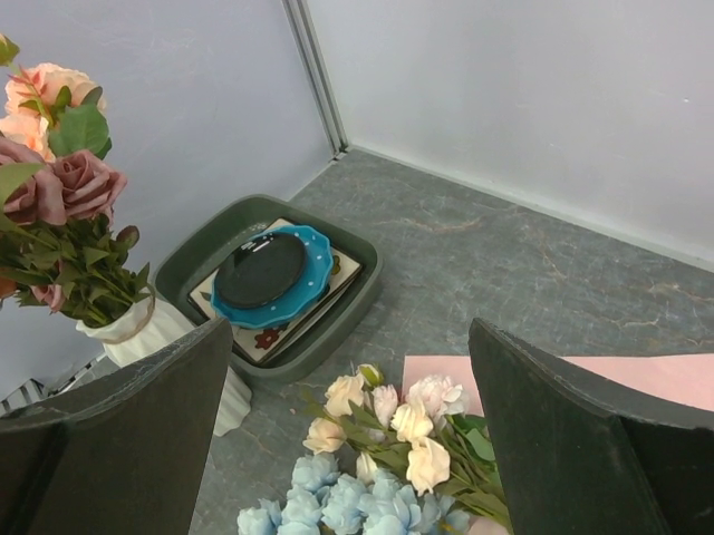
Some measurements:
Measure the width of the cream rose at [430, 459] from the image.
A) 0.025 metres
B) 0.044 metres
B) 0.044 metres
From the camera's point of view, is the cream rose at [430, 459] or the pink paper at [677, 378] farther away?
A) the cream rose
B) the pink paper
B) the pink paper
